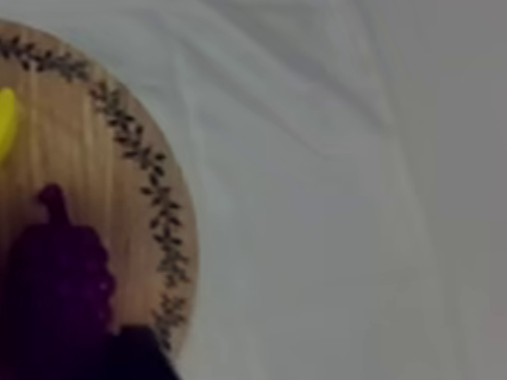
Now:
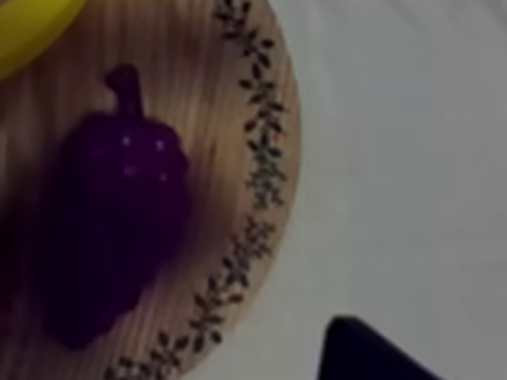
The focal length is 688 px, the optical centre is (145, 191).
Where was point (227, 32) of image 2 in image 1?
[127, 152]
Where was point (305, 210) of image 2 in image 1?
[208, 284]
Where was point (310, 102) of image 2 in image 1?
[201, 199]
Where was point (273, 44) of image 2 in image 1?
[164, 157]
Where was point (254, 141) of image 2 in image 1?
[159, 235]
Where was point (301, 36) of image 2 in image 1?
[187, 147]
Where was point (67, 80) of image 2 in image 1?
[7, 202]
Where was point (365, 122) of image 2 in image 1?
[248, 209]
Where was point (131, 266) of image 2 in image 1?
[73, 335]
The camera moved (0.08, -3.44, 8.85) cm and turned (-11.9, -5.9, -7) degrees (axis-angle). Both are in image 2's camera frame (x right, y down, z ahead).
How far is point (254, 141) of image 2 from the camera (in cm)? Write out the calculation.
Same point in image 1: (159, 235)
Lens distortion: small
Corrected for the turn = (159, 235) rotated by (11.9, 5.9, 7) degrees = (234, 97)
Disparity in y = 97 - 141 = -44 px
Pixels from centre = 97 - 191 = -94 px
Depth = (focal length * move down - pixels from centre * move ahead) / disparity = (688 * (-3.44) - (-94) * 8.85) / (-44) = (-2366.72 - (-831.9)) / (-44) = -1534.82 / (-44) = 34.9 cm
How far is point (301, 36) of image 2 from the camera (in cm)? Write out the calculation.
Same point in image 1: (187, 147)
Lens distortion: too large to triangulate
Estimated depth ≈ 36.5 cm
